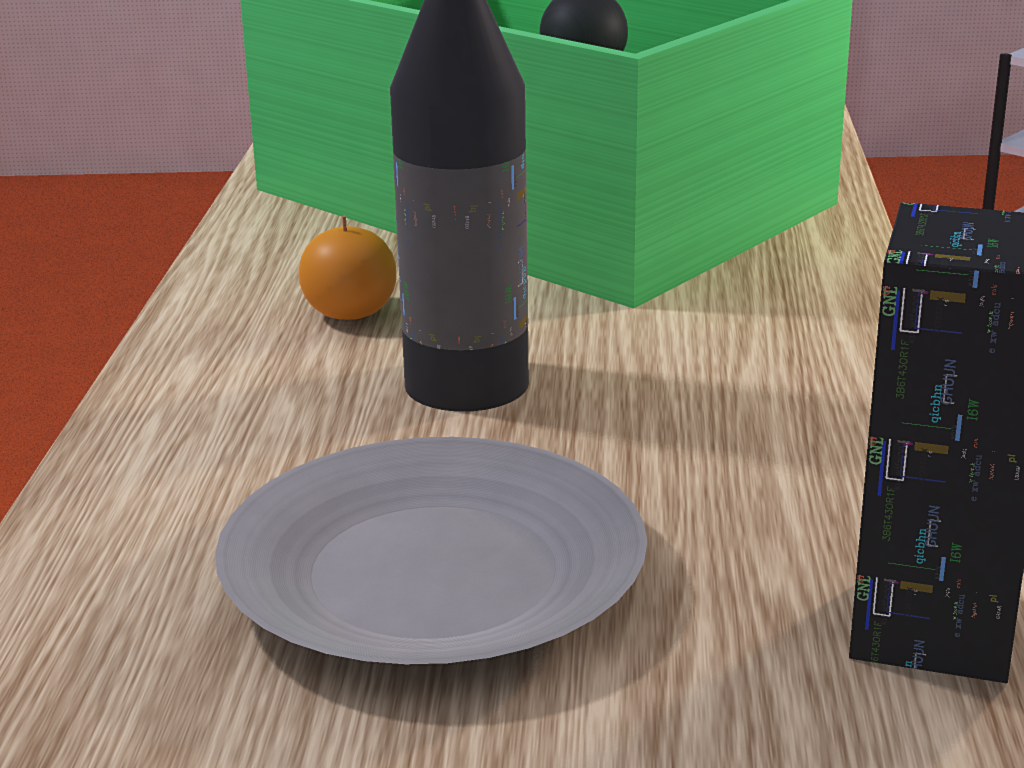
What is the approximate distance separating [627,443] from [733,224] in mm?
294

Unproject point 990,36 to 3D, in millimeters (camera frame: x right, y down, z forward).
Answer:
(1132, -822, 3950)

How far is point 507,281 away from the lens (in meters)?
0.961

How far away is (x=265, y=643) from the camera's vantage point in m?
0.777

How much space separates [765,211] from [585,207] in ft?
0.549

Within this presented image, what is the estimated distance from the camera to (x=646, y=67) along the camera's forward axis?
1.053 metres

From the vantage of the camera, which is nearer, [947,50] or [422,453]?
[422,453]

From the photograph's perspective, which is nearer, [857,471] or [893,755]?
[893,755]

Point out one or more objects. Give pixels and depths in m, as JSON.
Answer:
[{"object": "plate", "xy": [431, 550], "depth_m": 0.841}]

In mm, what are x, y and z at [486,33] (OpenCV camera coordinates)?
(-14, -191, 909)

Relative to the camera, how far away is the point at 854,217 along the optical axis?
1.266 meters

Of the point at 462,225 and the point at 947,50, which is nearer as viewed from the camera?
the point at 462,225

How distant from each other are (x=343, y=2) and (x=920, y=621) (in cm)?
67.1

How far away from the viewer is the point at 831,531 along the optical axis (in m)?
0.859

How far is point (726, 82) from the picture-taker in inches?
44.38

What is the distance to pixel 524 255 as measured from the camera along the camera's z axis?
97.2cm

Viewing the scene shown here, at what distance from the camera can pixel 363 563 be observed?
0.831 meters

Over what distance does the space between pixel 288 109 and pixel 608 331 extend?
354 millimetres
